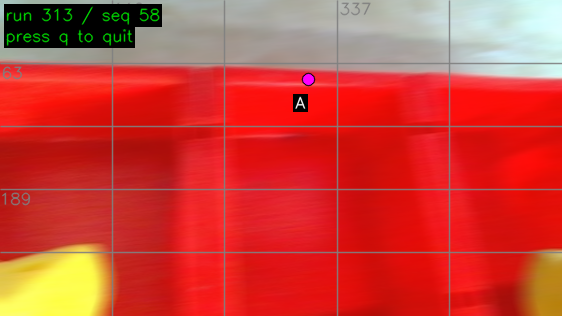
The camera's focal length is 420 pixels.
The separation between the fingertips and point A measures 142mm.
